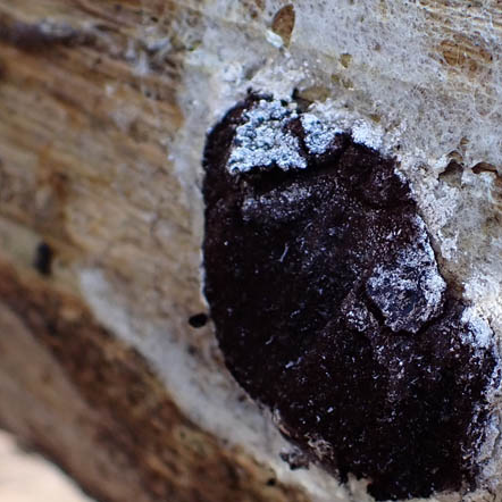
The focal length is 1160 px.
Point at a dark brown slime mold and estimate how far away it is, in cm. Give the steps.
Pixel: (340, 303)
Edge pixels: (234, 109), (438, 491)
Size in the image = √((438 − 234)² + (491 − 109)²) = 433 px
Real size ≈ 3.0 cm
Distance from the camera = focal length × real size / size in the image = 1160 × 3.0 / 433 = 8.0 cm
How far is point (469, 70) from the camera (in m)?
0.08
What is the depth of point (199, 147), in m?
0.09
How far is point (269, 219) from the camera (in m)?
0.08
